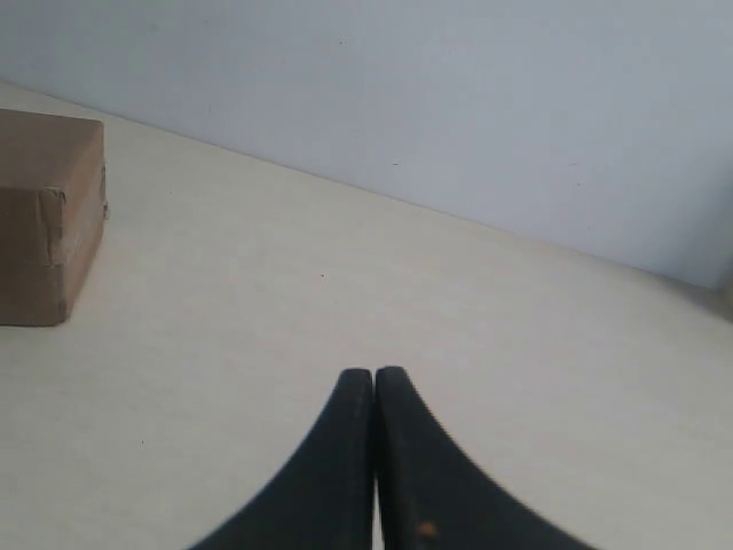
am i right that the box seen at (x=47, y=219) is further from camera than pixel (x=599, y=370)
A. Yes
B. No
B
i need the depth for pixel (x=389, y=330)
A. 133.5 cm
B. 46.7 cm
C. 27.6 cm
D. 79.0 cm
B
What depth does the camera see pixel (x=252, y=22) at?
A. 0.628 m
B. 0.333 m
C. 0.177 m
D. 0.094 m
A
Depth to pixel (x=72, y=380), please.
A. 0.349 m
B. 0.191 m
A
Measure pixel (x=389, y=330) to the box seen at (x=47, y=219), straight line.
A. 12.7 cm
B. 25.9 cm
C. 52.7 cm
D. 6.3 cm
B
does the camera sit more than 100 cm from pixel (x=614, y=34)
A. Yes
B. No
B
